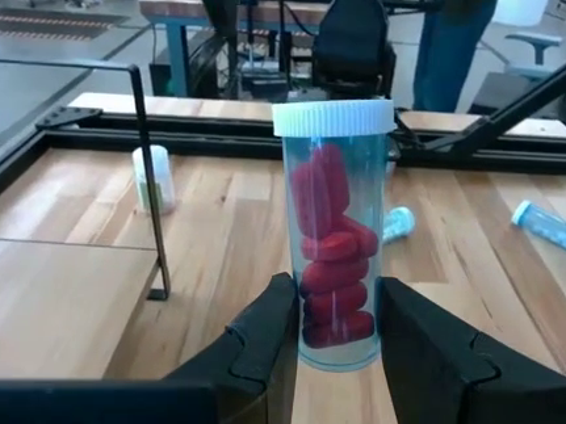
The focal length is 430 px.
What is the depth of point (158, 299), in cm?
33.3
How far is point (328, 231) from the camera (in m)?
0.09
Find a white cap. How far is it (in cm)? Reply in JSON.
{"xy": [325, 117], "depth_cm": 8.3}
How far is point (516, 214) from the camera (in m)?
0.43
